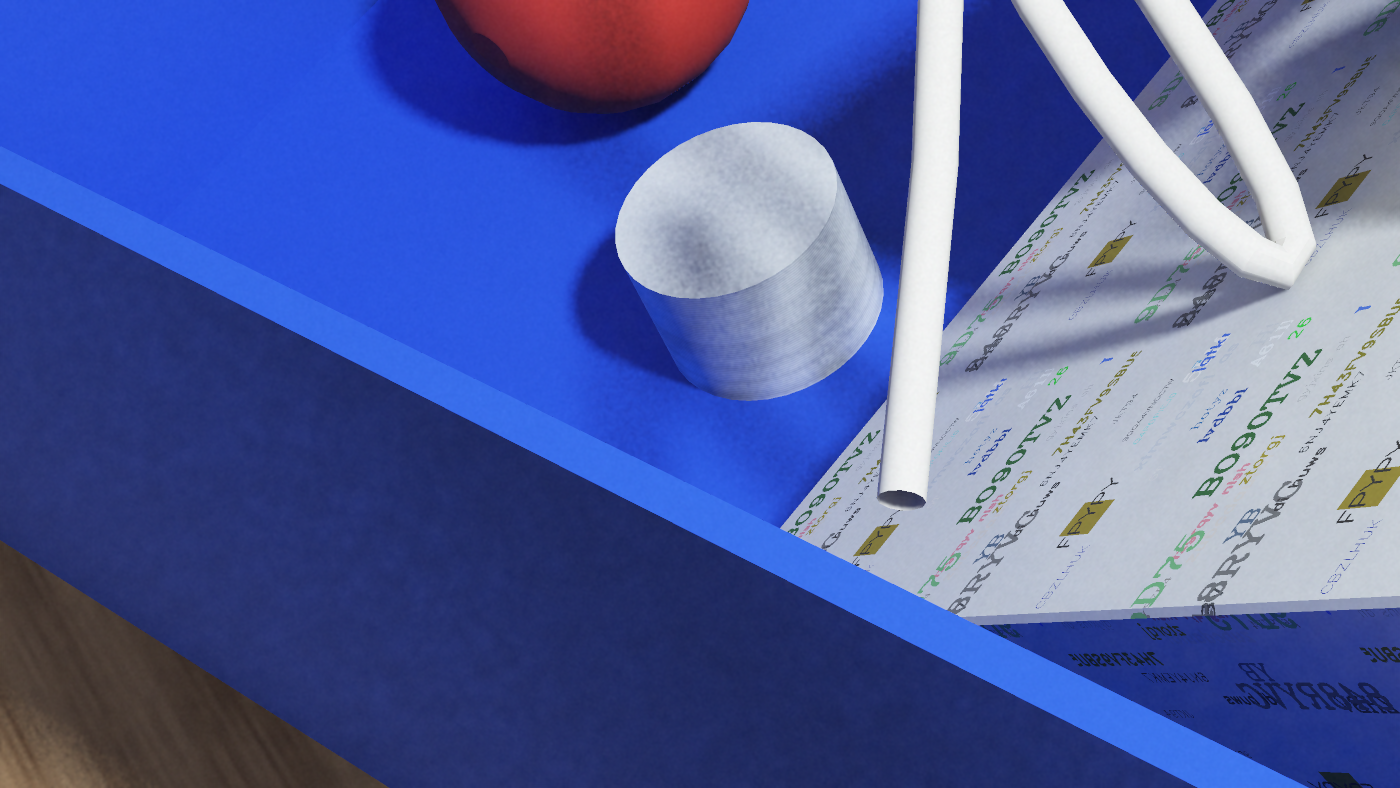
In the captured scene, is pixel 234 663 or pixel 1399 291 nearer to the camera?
pixel 1399 291

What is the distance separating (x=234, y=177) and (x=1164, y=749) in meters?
0.395

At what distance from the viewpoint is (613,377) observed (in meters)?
0.540

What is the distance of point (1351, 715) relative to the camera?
0.305 meters

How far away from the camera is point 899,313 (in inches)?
13.81

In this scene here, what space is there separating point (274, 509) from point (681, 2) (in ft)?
0.597

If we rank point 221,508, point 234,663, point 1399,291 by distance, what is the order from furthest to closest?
1. point 234,663
2. point 221,508
3. point 1399,291

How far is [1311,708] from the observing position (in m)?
0.310

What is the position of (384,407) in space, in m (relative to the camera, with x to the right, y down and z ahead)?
(-0.035, 0.002, 0.323)

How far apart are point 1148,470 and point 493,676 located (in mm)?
94

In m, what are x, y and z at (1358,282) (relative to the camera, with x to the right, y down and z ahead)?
(0.079, -0.013, 0.346)

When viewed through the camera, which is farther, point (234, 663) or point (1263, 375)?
point (234, 663)

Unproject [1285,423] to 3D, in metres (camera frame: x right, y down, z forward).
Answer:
(0.067, 0.003, 0.331)

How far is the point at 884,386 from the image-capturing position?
0.516m

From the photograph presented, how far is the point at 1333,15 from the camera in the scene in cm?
43.2

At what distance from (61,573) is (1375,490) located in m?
0.320

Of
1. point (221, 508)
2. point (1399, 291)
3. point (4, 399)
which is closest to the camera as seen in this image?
point (1399, 291)

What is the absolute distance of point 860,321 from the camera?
521mm

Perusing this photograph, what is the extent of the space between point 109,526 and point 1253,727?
22.8 centimetres

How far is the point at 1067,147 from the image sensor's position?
21.17 inches

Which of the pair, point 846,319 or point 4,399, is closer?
point 4,399

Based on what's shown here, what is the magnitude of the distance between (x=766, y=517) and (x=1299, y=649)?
211mm

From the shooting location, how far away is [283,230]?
1.961 ft
